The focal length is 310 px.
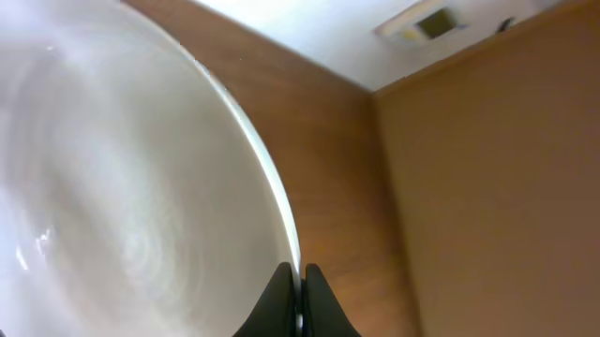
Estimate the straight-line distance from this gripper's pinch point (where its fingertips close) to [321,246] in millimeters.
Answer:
435

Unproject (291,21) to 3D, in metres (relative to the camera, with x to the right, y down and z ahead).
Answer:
(-0.010, -0.250, 0.517)

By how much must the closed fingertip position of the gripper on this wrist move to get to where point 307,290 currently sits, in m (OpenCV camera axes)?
(0.003, -0.005, -0.021)

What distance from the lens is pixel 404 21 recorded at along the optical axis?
0.558 meters

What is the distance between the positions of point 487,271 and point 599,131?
0.323 m

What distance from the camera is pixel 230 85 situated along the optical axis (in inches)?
18.25

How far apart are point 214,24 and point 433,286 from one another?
2.267 feet

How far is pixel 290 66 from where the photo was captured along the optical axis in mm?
602

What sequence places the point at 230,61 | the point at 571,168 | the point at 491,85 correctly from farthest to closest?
1. the point at 491,85
2. the point at 571,168
3. the point at 230,61

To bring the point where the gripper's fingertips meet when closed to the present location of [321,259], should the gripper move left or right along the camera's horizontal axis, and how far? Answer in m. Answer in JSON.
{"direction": "right", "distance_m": 0.040}

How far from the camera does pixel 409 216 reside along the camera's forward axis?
0.728m

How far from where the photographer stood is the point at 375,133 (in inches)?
32.40

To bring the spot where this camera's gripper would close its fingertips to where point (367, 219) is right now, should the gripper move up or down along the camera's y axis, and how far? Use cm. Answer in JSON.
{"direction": "down", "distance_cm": 7.9}

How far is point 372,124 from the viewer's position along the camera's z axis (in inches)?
32.60

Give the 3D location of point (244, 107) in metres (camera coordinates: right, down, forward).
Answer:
(-0.082, -0.094, 0.473)

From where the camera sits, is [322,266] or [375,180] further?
[375,180]

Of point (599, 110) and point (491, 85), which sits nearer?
point (599, 110)

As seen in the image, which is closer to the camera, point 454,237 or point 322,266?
point 322,266

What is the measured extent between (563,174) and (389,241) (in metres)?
0.354

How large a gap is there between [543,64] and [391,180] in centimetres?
38.1

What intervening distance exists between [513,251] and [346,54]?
1.698 feet

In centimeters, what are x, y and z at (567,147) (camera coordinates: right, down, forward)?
(49.6, -3.7, 55.2)

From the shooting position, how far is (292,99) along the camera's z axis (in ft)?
1.900

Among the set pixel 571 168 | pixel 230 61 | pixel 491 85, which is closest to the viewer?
pixel 230 61

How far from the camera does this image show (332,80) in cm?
72.4

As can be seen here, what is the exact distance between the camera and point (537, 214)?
1.880 ft

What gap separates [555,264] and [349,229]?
37.9 cm
